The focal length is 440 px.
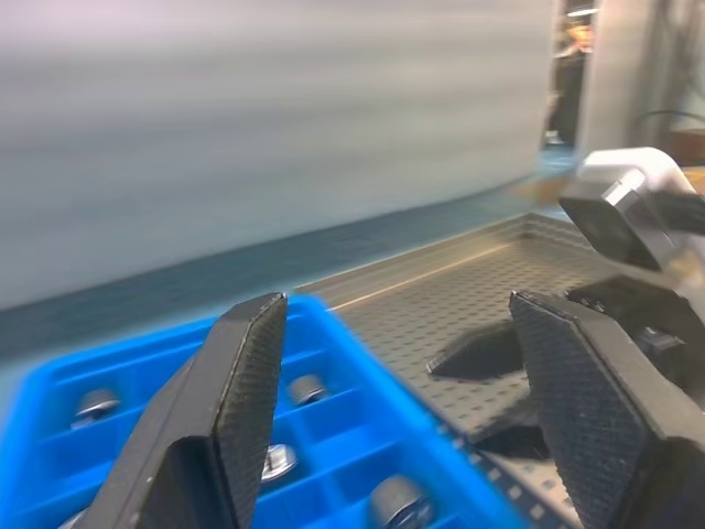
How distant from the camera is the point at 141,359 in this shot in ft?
1.13

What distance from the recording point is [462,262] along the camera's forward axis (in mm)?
584

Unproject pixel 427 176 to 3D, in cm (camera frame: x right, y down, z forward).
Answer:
(13.7, -16.2, 79.0)

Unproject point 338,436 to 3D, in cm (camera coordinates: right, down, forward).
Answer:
(-1.0, 11.6, 28.9)

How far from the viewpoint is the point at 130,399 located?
320 mm

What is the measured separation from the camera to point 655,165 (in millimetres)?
162

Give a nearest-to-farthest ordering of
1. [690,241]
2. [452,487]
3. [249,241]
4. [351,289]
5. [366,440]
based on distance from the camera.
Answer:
[690,241] < [452,487] < [366,440] < [351,289] < [249,241]

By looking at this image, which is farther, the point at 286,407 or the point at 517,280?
the point at 517,280

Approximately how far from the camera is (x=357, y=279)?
1.666 feet

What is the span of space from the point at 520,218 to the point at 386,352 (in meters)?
0.36

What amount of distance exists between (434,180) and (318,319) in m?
0.51

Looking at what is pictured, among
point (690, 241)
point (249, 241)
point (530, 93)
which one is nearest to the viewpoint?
point (690, 241)

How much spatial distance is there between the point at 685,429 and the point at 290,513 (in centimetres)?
21.5

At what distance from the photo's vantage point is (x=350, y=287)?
1.656 feet

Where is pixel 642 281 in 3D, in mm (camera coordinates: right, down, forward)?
(134, 8, 197)

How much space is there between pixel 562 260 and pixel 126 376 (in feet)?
1.72

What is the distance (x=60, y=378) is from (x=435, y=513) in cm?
29.0

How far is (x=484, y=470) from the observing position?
0.27 m

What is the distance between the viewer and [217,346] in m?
0.08

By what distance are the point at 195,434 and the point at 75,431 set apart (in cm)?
28.4

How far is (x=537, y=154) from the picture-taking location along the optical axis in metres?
0.92

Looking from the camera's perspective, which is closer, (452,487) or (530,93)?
(452,487)
